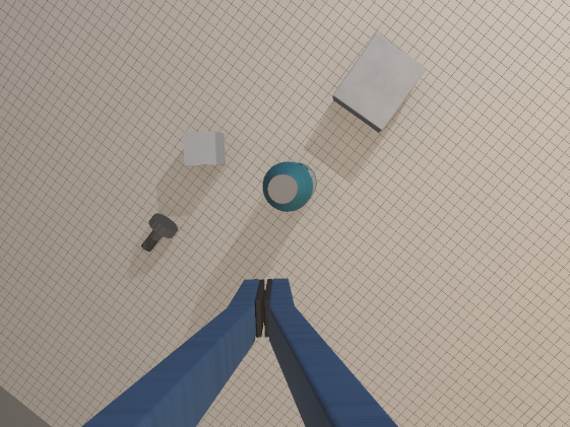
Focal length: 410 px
[INFO] depth reading for the spot at pixel column 417, row 222: 0.542 m
[INFO] point-to-point distance the bottle seen at column 289, row 186–the spot at pixel column 289, row 87: 0.183 m
[INFO] farther from viewpoint the block seen at column 203, row 148 vs the bottle seen at column 289, row 186: The block
[INFO] camera depth of the bolt seen at column 160, row 229: 0.549 m
[INFO] distance from camera to the spot at pixel column 289, row 87: 0.542 m
